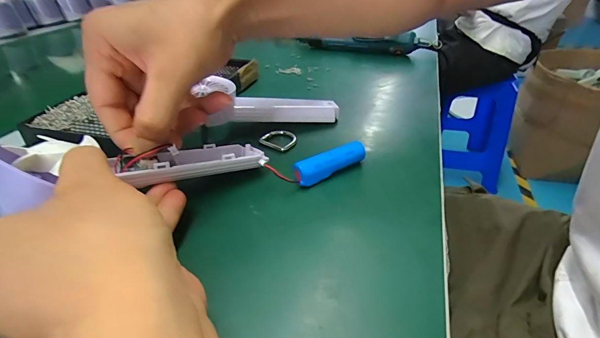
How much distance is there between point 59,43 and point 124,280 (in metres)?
0.88

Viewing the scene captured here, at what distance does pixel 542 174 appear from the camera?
1489 millimetres

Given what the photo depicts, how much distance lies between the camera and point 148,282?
116 mm

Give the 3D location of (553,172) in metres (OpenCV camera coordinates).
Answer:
(1.101, 0.014, 1.444)

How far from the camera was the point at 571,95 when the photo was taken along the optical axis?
1340 millimetres

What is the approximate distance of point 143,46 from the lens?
0.677 feet

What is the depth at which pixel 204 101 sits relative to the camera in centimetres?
24.6

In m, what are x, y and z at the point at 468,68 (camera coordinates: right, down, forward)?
(0.586, -0.348, 1.159)

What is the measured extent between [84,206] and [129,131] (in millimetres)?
103

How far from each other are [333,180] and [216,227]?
102mm

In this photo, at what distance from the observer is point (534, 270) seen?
1.168ft

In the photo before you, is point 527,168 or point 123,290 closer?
point 123,290

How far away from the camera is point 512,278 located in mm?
360

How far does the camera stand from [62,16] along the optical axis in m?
0.81

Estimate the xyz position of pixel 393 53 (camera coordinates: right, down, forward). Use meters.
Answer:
(0.155, -0.191, 0.548)

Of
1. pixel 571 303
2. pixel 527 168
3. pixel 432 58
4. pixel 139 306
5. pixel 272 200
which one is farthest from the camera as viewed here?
pixel 527 168

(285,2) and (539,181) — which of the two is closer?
(285,2)

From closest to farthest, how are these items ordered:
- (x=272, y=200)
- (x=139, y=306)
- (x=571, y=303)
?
1. (x=139, y=306)
2. (x=272, y=200)
3. (x=571, y=303)

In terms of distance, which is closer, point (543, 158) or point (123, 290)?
point (123, 290)

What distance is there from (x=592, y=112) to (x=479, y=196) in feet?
4.14

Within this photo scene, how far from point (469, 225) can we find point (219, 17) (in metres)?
0.37

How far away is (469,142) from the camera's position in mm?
1668

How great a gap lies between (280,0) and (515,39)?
1.15m
